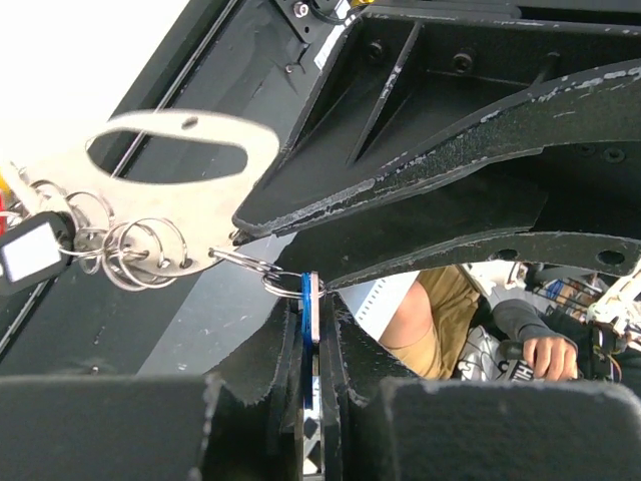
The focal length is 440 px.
Estimate the distance from the camera to the surface at (242, 327). (in mm) No need to be exact. Number only.
542
Which of these two is further from the camera: the surface at (215, 39), the surface at (554, 184)?
surface at (215, 39)
Say the depth of the surface at (124, 333). (in mm) No need to be exact. Number only.
424
Distance of the surface at (124, 333) relative to the surface at (215, 39)? (in mm) No need to be exact. Number only.
288
How far off is the surface at (592, 188) from whoever took this picture? (in mm) No need to be exact. Number only.
141
Need depth of the surface at (97, 47) from the camera. (in mm) No need to be exact. Number only.
316
how far is the surface at (592, 188) from the surface at (97, 47) in real life
(in mm) No need to be exact. Number only.
330
